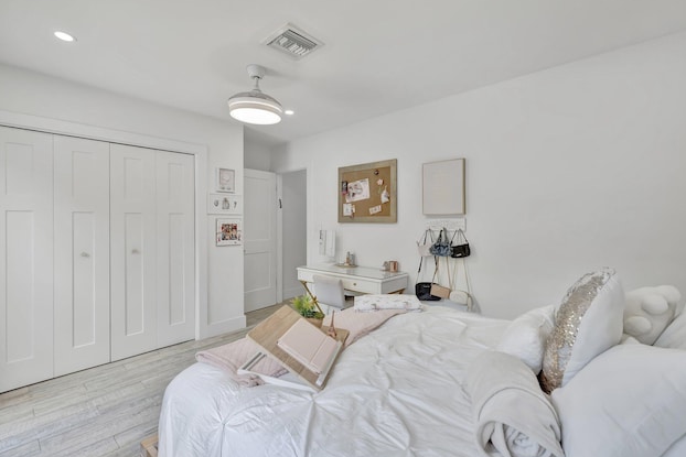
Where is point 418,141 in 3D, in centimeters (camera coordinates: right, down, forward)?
(79, -91, 317)

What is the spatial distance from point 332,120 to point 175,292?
102 inches

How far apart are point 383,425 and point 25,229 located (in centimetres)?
310

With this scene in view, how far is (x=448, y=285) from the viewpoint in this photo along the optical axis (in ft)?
9.74

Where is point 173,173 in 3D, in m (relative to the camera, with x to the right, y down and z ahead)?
(-1.78, -0.58, 3.22)

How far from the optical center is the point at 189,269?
11.0 feet

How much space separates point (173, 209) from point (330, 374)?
8.95 feet

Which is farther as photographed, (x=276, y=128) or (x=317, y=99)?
(x=276, y=128)

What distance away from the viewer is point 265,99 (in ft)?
7.56

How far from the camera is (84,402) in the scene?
2245mm

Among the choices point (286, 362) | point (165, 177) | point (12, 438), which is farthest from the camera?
point (165, 177)

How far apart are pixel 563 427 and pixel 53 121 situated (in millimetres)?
3708

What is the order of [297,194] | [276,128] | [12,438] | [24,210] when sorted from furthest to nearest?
1. [297,194]
2. [276,128]
3. [24,210]
4. [12,438]

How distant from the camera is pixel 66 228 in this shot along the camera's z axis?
262 cm

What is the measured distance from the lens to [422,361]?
1.38 metres

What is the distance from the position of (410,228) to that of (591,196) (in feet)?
5.00

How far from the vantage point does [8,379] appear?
2.38m

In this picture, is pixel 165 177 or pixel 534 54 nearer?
pixel 534 54

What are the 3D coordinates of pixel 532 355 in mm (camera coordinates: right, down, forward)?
(714, 478, 1152)

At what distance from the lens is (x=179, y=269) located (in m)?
3.29

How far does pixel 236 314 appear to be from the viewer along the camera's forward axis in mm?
3716

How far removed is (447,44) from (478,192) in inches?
50.2

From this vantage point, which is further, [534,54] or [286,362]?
[534,54]
